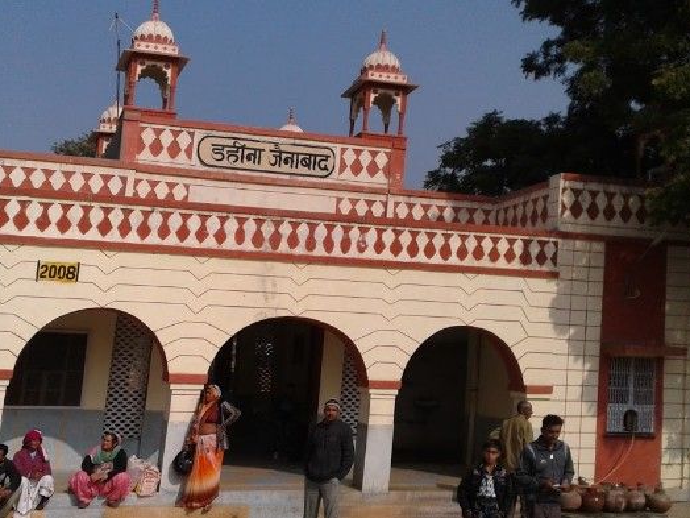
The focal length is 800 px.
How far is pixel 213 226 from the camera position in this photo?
941cm

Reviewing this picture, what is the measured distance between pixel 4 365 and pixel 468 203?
24.4 feet

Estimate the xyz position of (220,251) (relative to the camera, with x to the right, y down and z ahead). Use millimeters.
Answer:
(-1463, -93, 9391)

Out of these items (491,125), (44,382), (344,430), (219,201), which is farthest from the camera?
(491,125)

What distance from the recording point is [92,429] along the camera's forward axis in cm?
1001

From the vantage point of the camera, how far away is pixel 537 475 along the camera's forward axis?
6381 mm

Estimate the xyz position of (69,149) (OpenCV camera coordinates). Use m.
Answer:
(-10.01, -3.97, 28.68)

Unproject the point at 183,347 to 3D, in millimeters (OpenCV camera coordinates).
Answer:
(-1866, 1021, 9218)

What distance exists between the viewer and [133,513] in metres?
8.66

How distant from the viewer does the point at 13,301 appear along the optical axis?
8644 mm

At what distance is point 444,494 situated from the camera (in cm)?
999

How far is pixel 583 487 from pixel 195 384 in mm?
4746

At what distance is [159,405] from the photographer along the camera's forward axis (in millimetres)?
10152

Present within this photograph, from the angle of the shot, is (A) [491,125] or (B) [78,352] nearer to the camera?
(B) [78,352]

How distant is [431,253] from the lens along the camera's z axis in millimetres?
10183

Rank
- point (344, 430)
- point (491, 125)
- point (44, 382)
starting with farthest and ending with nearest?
point (491, 125) > point (44, 382) > point (344, 430)

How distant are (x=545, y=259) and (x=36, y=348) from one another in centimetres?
664

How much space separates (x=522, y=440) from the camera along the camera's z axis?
920cm

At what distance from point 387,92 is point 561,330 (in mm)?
5314

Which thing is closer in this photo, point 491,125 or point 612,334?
point 612,334

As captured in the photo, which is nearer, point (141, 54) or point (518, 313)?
point (518, 313)

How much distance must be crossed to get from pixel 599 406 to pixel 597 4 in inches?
275

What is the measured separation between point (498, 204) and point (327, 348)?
3.87m
